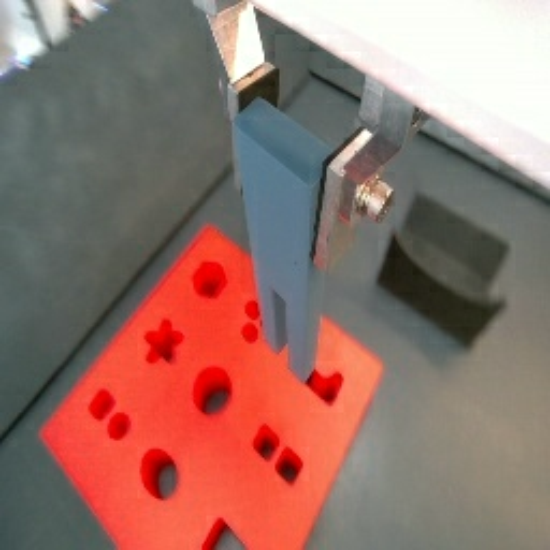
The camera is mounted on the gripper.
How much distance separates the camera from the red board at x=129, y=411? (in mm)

309 mm from the camera.

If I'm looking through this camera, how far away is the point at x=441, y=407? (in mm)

Roughly 353 mm.

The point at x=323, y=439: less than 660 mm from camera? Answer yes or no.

yes

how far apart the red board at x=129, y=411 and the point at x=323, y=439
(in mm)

I get 177 mm.

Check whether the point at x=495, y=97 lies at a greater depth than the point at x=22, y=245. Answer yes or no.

no

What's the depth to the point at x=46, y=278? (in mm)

Looks like 367 mm.

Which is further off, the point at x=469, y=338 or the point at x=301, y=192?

Farther: the point at x=469, y=338

